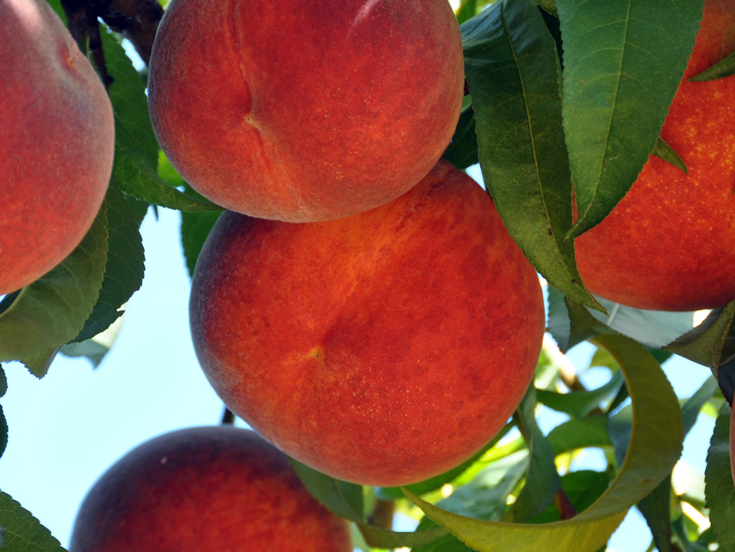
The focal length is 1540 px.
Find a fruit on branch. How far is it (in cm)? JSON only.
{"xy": [372, 331], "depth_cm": 35.2}
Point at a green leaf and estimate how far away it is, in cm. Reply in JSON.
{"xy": [524, 133], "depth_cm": 33.0}
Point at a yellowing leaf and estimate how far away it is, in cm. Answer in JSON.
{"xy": [617, 496], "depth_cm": 37.1}
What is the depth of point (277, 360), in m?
0.359
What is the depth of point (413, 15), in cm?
31.5
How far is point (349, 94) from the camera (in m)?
0.310
